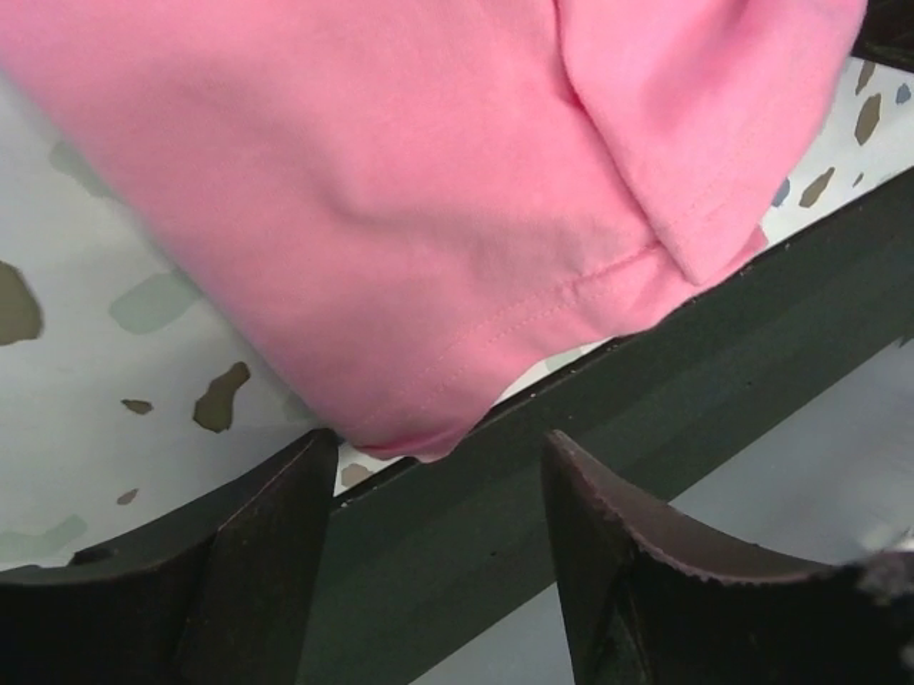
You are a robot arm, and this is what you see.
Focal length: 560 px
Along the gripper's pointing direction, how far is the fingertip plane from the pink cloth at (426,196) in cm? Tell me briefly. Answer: 2.6 cm.
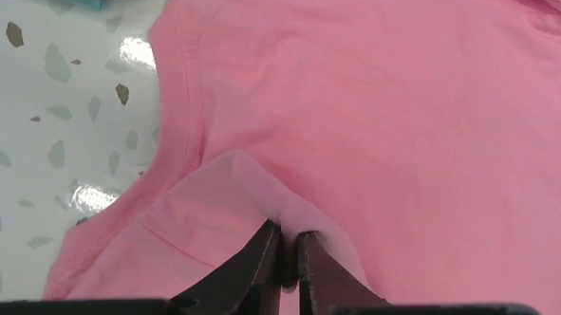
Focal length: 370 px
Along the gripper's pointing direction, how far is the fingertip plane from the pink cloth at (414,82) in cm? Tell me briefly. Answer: 13.1 cm.
